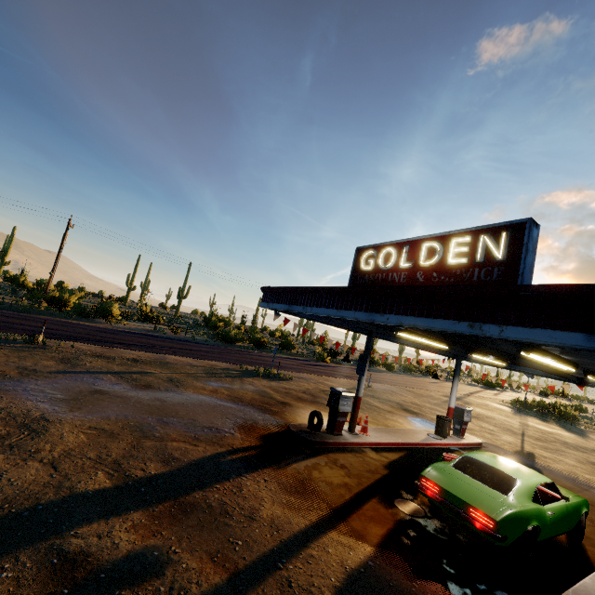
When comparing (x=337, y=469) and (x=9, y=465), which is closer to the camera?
(x=9, y=465)

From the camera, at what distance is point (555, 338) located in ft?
12.6

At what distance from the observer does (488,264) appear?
22.3 feet

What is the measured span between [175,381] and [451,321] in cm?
1160

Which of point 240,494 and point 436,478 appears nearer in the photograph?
point 240,494

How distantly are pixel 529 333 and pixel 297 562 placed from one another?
4.81 metres

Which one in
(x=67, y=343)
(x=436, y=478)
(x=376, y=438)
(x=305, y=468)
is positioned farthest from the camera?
(x=67, y=343)

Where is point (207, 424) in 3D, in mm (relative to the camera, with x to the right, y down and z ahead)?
(-2766, 3912, 9172)

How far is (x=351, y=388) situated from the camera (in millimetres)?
21484

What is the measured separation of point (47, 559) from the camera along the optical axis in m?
3.70

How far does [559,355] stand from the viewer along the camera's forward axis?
23.6 ft

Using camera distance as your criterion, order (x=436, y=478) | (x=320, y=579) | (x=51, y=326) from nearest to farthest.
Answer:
(x=320, y=579)
(x=436, y=478)
(x=51, y=326)

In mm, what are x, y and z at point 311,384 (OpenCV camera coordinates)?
(937, 5652, 19344)

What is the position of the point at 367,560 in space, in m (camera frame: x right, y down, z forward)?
(1.17, 4.37, 4.95)

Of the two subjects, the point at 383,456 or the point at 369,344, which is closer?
the point at 383,456

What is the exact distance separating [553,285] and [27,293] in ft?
159

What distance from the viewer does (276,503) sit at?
235 inches

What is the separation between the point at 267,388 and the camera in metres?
15.6

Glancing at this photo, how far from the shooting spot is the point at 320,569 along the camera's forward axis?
4512 millimetres

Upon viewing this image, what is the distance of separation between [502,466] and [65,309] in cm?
3230

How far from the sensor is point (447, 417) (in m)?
14.1

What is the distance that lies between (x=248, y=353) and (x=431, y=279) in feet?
70.0

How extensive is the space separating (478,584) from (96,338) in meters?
19.6
